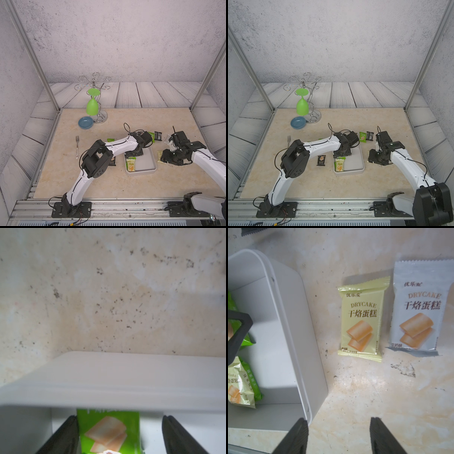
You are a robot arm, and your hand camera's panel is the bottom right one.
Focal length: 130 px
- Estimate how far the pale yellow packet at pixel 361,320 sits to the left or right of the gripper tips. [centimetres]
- 2.2 cm right
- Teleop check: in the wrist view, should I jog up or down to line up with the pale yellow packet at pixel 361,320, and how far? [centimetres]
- 4.9 cm up
